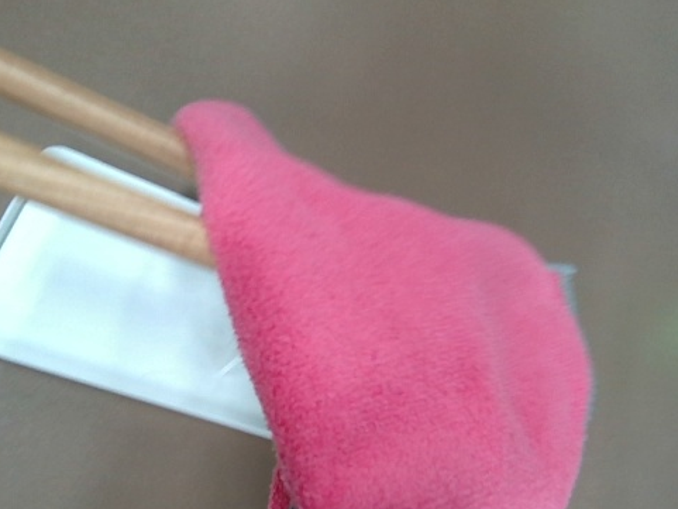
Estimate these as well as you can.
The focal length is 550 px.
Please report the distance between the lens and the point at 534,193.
approximately 41 centimetres
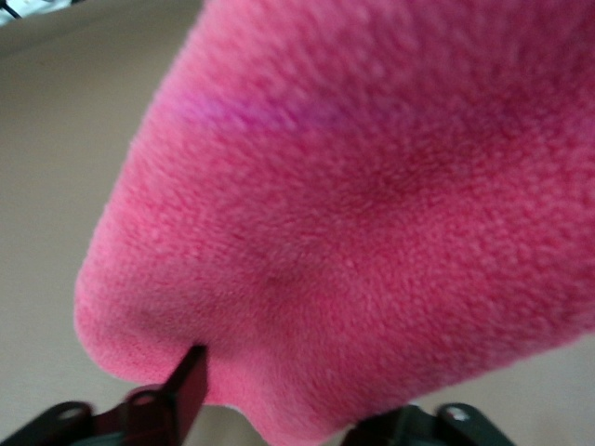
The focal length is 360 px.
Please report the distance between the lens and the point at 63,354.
approximately 30 centimetres
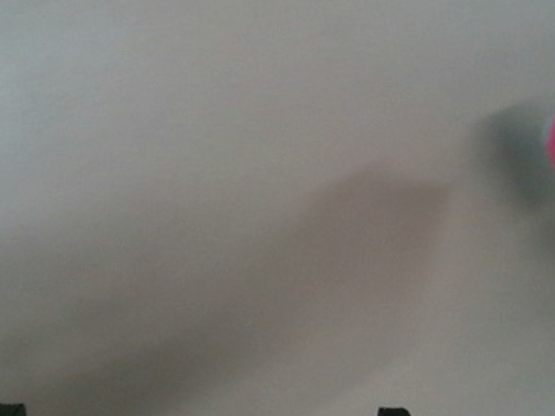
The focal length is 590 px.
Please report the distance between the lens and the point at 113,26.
approximately 38 centimetres
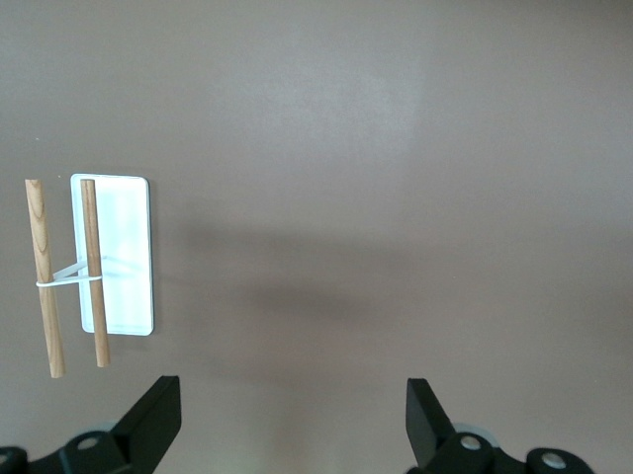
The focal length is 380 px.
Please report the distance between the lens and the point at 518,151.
approximately 53 centimetres
